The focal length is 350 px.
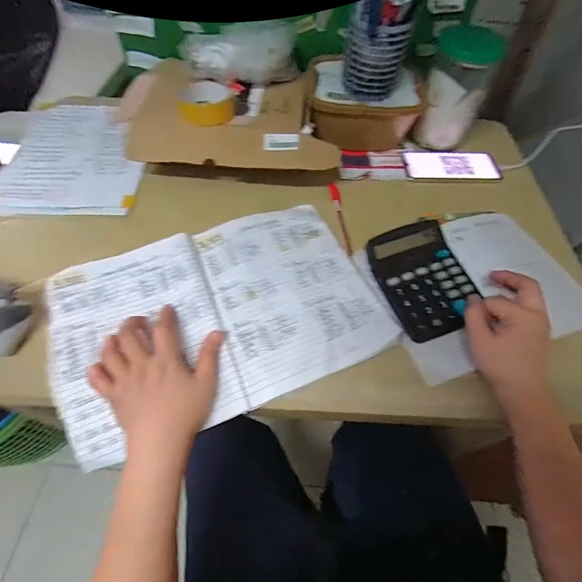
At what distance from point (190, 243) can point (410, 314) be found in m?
0.297

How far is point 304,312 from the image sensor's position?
1.364 ft

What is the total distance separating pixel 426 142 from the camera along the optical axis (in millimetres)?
613

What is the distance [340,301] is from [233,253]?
0.153 m

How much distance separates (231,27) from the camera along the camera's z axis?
562 millimetres

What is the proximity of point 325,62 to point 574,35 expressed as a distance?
1002 millimetres

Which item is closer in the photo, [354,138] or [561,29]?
[354,138]

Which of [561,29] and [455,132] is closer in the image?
[455,132]

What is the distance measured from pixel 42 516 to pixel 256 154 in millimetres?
1003

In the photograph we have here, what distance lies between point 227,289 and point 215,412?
0.146 meters

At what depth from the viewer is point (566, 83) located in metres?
1.062

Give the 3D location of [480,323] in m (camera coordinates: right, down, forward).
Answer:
(0.207, 0.036, 0.380)

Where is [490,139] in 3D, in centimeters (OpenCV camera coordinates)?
(37.3, -28.3, 65.3)

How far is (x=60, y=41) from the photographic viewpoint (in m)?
1.081

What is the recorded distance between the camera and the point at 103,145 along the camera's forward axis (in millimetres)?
582

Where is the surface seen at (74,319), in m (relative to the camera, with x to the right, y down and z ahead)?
(-0.255, 0.033, 0.410)

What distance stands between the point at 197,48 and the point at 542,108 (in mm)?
1186

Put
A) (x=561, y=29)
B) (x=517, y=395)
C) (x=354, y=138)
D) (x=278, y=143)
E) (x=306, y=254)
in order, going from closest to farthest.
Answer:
(x=517, y=395), (x=306, y=254), (x=278, y=143), (x=354, y=138), (x=561, y=29)

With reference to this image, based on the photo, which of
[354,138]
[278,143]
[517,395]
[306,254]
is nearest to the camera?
[517,395]

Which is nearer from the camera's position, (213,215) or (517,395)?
(517,395)

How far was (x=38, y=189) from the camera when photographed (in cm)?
52.6

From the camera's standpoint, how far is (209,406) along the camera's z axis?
364mm

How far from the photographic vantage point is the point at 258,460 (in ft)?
1.695
